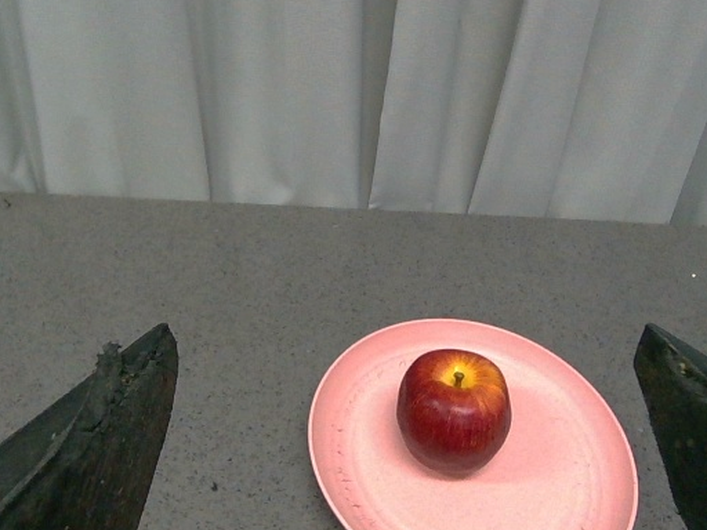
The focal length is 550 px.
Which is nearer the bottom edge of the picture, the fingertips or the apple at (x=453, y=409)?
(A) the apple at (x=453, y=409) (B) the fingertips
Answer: (A)
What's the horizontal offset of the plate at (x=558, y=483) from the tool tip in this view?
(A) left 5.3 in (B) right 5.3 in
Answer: (B)
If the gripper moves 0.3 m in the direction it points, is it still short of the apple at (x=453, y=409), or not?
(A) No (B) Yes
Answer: (A)
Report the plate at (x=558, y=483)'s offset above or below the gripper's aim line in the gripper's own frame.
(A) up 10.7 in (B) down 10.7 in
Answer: (B)
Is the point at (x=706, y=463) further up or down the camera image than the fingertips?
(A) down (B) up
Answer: (A)
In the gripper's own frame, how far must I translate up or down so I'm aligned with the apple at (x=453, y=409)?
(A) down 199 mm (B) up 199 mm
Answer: (A)
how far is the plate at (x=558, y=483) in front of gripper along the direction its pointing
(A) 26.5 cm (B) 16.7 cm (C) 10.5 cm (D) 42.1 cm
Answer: (B)
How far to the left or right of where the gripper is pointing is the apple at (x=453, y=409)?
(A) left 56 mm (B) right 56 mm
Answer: (B)
